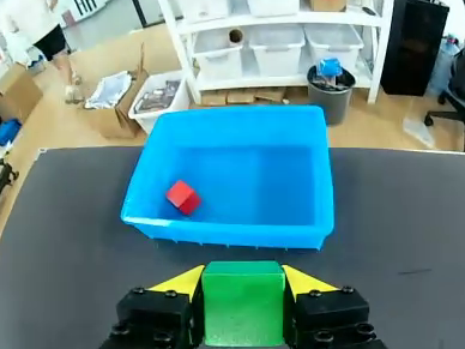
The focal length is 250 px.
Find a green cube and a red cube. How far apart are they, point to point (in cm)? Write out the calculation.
Green cube: pixel (242, 304), depth ≈ 9.2 cm
Red cube: pixel (182, 198), depth ≈ 30.1 cm
Gap across the image ≈ 8.6 cm
Depth gap = 30.1 − 9.2 = 20.9 cm
Total distance = √(gap across the image² + depth gap²) = √(8.6² + 20.9²) = 22.6 cm
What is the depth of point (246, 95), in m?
1.503
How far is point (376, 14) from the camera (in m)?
0.963
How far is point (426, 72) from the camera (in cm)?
122.1
